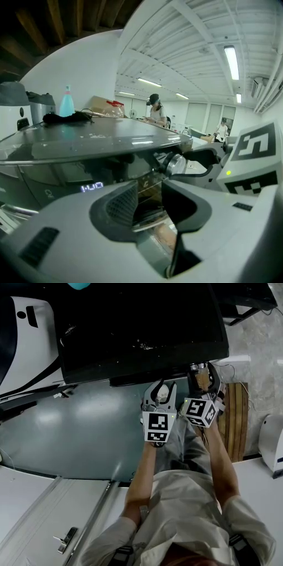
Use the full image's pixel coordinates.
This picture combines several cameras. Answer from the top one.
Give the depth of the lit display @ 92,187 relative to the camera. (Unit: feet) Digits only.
0.3

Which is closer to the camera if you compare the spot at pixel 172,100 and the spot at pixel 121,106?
spot at pixel 121,106

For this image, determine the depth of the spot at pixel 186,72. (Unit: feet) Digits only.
7.0

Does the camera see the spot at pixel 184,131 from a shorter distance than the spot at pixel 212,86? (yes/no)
no

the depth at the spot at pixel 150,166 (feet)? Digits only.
0.5

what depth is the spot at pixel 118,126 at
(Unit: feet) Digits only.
1.0

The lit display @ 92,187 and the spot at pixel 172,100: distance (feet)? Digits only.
20.4

